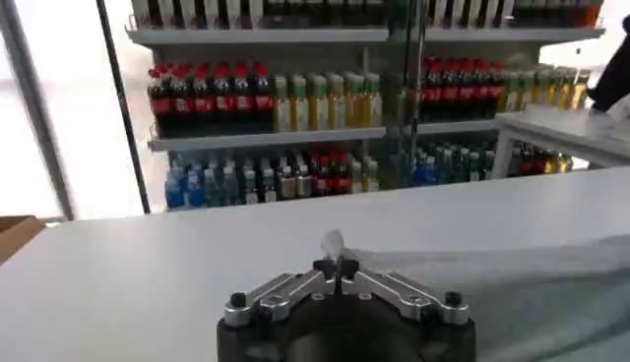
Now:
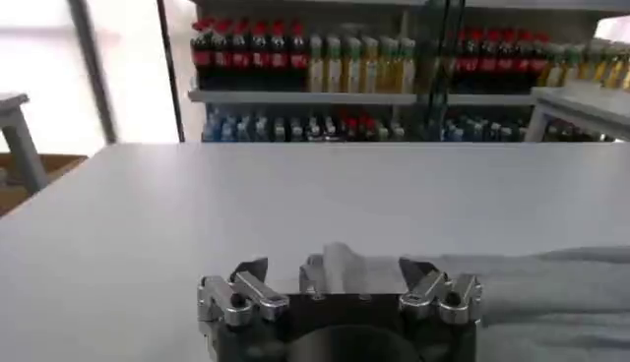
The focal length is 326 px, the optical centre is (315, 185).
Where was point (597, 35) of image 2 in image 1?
[541, 61]
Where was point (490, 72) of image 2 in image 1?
[453, 100]
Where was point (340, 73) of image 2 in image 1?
[307, 111]
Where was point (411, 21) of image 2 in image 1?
[372, 56]
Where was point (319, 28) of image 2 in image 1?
[282, 67]
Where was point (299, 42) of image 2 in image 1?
[264, 83]
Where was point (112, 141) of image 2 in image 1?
[64, 196]
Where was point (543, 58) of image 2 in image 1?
[500, 85]
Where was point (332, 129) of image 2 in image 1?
[304, 168]
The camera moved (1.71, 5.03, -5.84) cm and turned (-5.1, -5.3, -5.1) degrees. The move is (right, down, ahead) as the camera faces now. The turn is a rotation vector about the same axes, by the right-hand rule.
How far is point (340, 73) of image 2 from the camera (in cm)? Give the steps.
Match in image 1: (307, 111)
Lens distortion: small
Corrected for the turn = (307, 111) rotated by (5.1, 5.3, 5.1) degrees = (345, 80)
Disparity in y = 80 − 73 = 7 px, too small to triangulate
Depth by eye ≈ 125.7 cm
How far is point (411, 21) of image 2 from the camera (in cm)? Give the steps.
Match in image 1: (372, 56)
Lens distortion: small
Corrected for the turn = (372, 56) rotated by (5.1, 5.3, 5.1) degrees = (420, 25)
Disparity in x = 420 − 411 = 9 px, too small to triangulate
Depth by eye ≈ 152.1 cm
